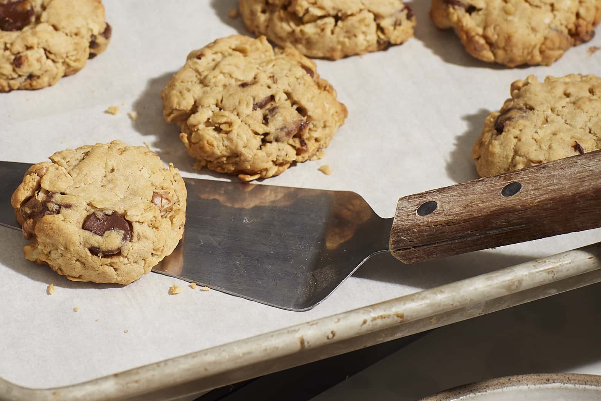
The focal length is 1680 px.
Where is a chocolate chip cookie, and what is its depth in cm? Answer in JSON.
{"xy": [251, 106], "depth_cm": 67.6}
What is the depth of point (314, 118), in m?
0.67
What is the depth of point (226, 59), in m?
0.69
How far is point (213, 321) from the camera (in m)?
0.61
